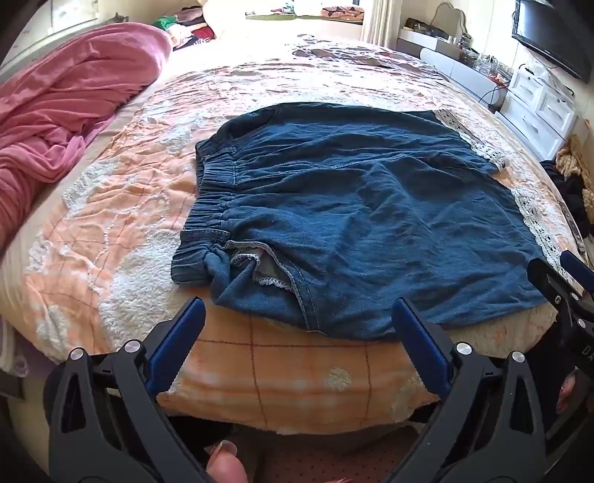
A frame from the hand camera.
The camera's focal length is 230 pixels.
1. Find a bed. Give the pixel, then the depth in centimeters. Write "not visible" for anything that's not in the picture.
(111, 208), 21.4 cm
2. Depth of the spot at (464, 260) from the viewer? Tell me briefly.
About 17.2 cm from the camera.
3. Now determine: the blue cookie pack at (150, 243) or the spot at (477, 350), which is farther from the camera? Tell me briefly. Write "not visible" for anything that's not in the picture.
not visible
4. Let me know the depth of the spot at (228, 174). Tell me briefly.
Roughly 22.2 cm.
